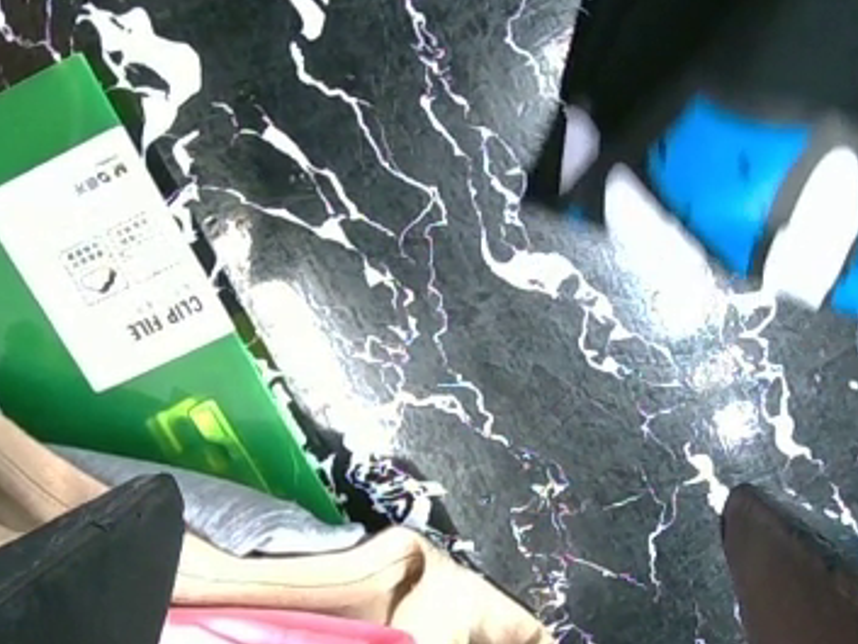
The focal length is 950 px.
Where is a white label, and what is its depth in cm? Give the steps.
Position in the image: (86, 229)
Endpoints: (49, 164), (161, 362)
Size in the image = √((161 - 49)² + (362 - 164)²) = 227 px
Actual size ≈ 7.0 cm
Depth = focal length · actual size / size in the image = 950 · 7.0 / 227 = 29.3 cm
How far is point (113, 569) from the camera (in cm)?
12.1
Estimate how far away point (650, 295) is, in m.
0.333
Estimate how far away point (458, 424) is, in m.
0.339
